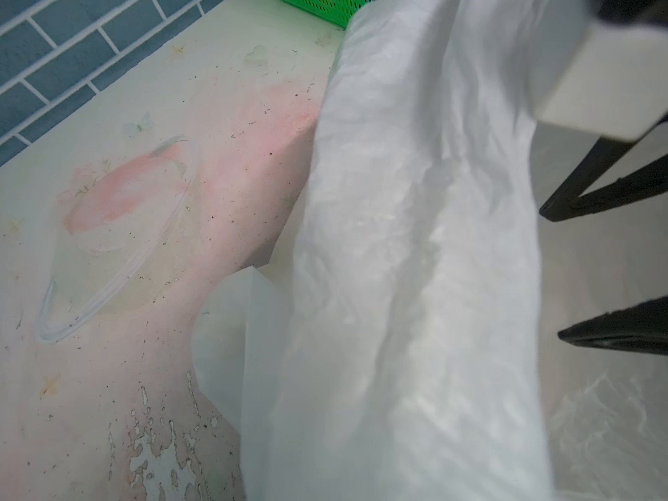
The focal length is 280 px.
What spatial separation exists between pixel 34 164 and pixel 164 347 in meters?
0.345

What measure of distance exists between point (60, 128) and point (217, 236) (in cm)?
32.6

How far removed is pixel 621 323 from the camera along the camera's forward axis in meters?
0.062

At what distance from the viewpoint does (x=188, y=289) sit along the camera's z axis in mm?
306

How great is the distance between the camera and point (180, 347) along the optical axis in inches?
11.13

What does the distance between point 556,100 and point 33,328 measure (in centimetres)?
47.0

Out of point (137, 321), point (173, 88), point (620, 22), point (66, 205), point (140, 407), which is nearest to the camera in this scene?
point (620, 22)

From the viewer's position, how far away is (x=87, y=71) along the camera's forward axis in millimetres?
464

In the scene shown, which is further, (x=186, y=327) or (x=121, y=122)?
(x=121, y=122)

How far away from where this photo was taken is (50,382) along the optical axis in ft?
0.950

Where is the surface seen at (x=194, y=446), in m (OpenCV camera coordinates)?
(-0.124, 0.163, 0.245)

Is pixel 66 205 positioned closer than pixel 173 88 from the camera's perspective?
Yes

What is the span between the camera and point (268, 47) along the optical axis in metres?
0.442

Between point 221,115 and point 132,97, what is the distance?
0.155 meters

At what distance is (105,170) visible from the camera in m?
0.394

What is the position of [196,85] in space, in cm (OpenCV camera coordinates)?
(-19.9, -22.2, 43.3)

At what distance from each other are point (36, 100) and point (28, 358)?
1.157 feet

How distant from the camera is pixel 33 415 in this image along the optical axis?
0.279 metres

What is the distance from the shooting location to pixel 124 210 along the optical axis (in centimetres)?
36.2

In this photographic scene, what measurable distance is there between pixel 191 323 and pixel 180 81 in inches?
13.71

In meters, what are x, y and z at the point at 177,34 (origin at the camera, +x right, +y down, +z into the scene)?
(-0.263, -0.341, 0.513)

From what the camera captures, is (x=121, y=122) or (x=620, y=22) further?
(x=121, y=122)

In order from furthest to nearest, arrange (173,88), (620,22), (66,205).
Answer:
(173,88), (66,205), (620,22)
